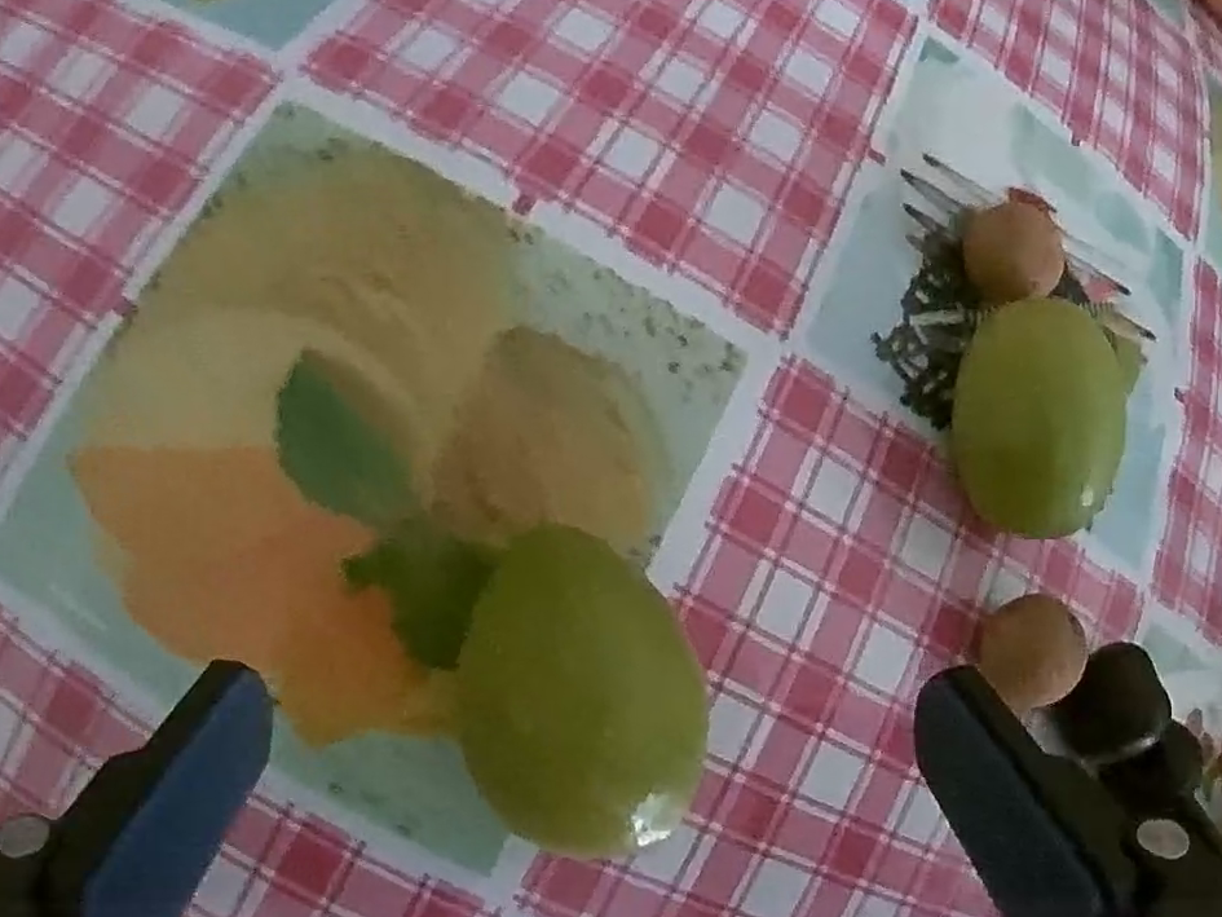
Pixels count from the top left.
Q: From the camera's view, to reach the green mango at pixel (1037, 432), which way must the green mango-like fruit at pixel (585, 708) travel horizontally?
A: right
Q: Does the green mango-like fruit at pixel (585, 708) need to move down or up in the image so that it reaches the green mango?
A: up
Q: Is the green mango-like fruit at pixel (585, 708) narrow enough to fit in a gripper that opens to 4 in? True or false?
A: true
